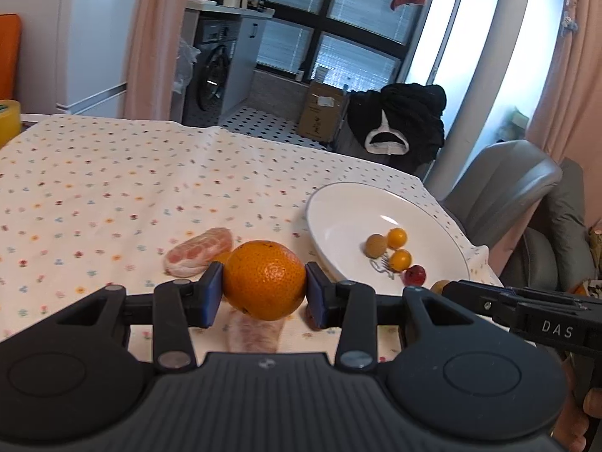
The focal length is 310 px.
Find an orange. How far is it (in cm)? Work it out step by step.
Location: (263, 274)
Edge pixels: (223, 278), (306, 281)
Size in pixels = √((306 - 223)² + (281 - 278)²) = 83 px
True size ≈ 3.7 cm
Depth = focal length · true size / size in pixels = 310 · 3.7 / 83 = 13.8 cm
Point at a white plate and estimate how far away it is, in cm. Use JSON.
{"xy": [343, 212], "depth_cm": 36.4}
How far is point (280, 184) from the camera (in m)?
0.41
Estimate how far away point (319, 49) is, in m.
2.55
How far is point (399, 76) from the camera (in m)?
2.38
